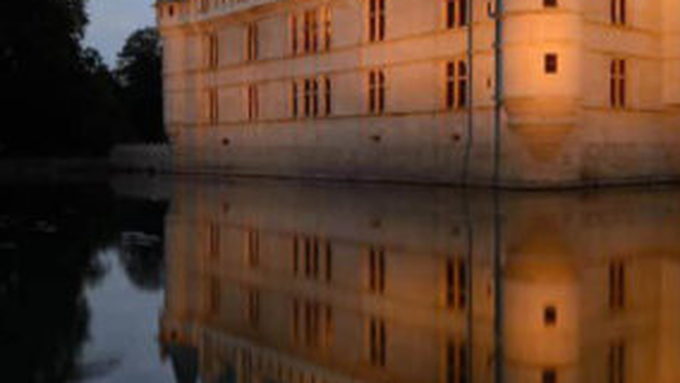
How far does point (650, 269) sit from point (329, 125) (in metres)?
25.3

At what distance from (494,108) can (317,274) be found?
61.8 feet

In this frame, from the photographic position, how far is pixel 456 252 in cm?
1339

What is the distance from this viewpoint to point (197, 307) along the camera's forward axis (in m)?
9.28

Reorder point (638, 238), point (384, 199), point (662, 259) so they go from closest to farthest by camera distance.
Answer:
point (662, 259) < point (638, 238) < point (384, 199)

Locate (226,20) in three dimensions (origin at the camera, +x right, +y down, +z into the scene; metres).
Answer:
(-5.67, -8.54, 42.55)

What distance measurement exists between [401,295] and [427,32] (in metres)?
23.2

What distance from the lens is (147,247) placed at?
14.4 metres

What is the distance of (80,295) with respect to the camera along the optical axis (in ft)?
32.5

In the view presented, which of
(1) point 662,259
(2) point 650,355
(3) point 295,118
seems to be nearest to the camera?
(2) point 650,355

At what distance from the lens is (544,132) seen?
28.2 metres

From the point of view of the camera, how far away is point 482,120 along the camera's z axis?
29591 millimetres

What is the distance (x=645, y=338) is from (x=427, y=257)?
5257 millimetres

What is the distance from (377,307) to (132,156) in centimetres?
4189

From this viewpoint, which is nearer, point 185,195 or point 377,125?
point 185,195

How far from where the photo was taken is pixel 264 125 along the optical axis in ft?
132

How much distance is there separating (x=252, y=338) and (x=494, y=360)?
215cm

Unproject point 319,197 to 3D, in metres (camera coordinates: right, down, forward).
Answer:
(-0.62, 0.14, 26.47)

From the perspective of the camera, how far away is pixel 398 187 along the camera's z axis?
1203 inches

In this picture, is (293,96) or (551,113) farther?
(293,96)

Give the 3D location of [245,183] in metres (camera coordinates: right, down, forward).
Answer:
(-3.92, -0.39, 36.06)

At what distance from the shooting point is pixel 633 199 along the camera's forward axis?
2454cm

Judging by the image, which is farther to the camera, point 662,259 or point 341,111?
point 341,111
